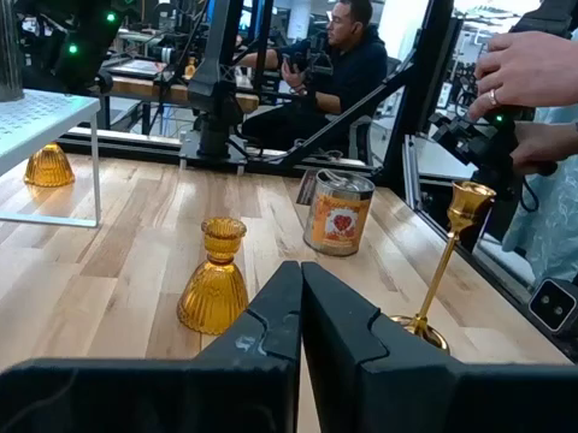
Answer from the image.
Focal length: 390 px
- Does a rightward nudge carry the gold bell cup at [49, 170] toward the centre or away from the centre of the image?
- toward the centre
- Was the camera aimed too far left to have the gold bell cup centred?
- no
